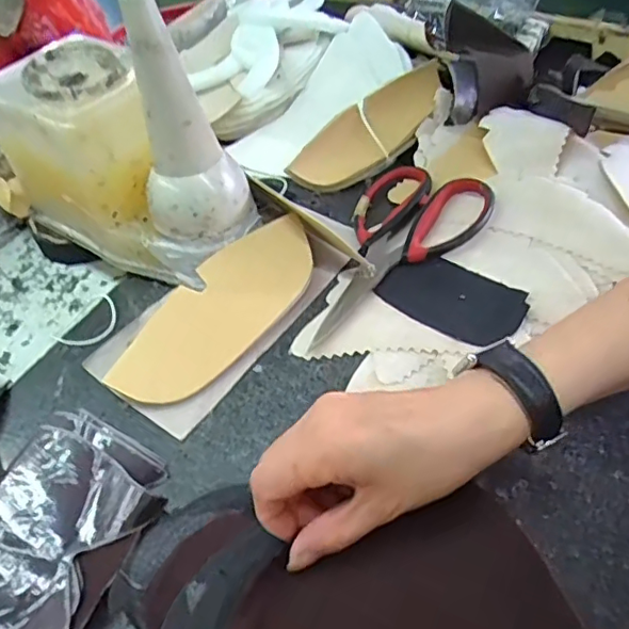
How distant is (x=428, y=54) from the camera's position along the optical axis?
55.7 centimetres

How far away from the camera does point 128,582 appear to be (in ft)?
0.941

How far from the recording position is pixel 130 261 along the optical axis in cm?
44.3

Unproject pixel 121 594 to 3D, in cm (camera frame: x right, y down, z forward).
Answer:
(-9.1, 13.2, 28.3)

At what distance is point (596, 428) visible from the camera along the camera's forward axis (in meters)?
0.348

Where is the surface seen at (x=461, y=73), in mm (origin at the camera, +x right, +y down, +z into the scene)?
(123, -202, 502)

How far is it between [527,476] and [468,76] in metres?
0.330

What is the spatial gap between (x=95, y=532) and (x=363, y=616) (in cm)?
15.3

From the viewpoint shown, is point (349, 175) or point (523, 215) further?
point (349, 175)

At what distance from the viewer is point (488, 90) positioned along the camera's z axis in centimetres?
49.7

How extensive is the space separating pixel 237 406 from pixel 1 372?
0.621ft

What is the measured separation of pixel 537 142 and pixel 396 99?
120 mm

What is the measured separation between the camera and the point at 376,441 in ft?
0.886

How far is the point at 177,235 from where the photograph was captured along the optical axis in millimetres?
407

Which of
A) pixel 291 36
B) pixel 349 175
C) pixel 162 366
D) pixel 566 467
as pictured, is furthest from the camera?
pixel 291 36

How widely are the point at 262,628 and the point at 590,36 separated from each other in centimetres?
58.0

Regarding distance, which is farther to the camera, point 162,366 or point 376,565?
point 162,366

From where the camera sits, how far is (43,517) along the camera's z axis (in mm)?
328

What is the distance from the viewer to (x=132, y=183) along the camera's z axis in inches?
16.94

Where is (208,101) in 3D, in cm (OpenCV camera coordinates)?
(-9.2, -18.5, 52.2)

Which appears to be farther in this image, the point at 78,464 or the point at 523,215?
the point at 523,215

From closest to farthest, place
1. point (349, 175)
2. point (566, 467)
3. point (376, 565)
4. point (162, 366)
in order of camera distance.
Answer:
point (376, 565)
point (566, 467)
point (162, 366)
point (349, 175)

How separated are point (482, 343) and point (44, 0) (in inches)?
49.04
